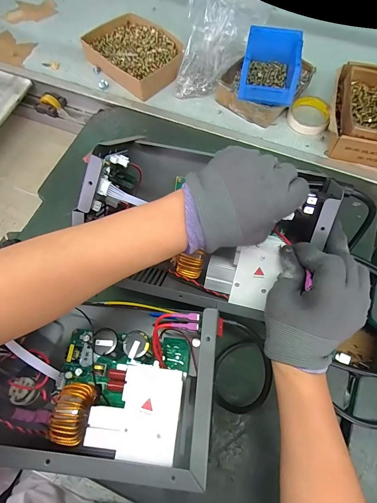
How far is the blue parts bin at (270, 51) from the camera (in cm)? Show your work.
Opposite edges: (278, 27), (265, 105)
Real size ~ 15.7 cm
Size in the image = sqrt((278 - 265)**2 + (105 - 27)**2) = 79 px
Focal length ~ 300 px
Distance = focal length * real size / size in the image = 300 * 15.7 / 79 = 59.6 cm
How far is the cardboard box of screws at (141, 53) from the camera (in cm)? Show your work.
Opposite edges: (97, 26), (172, 82)
Real size ~ 21.6 cm
Size in the image = sqrt((172 - 97)**2 + (82 - 26)**2) = 94 px
Distance = focal length * real size / size in the image = 300 * 21.6 / 94 = 68.9 cm
